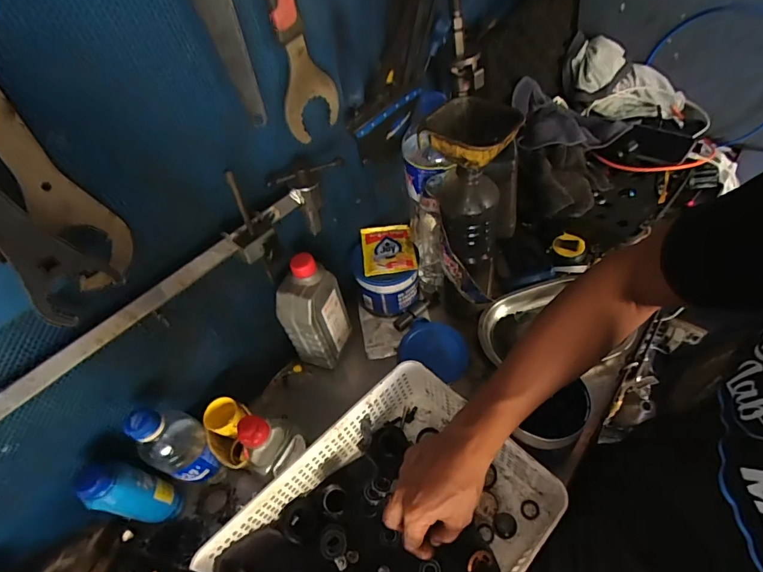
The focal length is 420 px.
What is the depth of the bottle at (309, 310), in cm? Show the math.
Endpoints: (293, 255), (331, 368)
Real size ≈ 16.6 cm
Apparent size = √((331 − 293)² + (368 − 255)²) = 119 px
Depth = focal length × real size ÷ apparent size = 420 × 16.6 ÷ 119 = 58.6 cm
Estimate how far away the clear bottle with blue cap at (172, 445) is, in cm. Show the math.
Endpoints: (125, 420), (221, 471)
Real size ≈ 12.6 cm
Apparent size = √((221 − 125)² + (471 − 420)²) = 109 px
Depth = focal length × real size ÷ apparent size = 420 × 12.6 ÷ 109 = 48.6 cm
